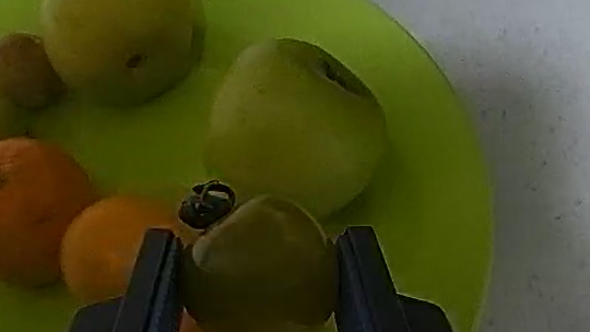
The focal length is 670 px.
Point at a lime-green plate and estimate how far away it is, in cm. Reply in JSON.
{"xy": [424, 80], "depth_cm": 20.0}
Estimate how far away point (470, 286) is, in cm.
15.4
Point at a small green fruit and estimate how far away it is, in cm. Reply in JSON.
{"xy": [260, 271], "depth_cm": 10.7}
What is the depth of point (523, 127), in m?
0.209
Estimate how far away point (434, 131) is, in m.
0.188
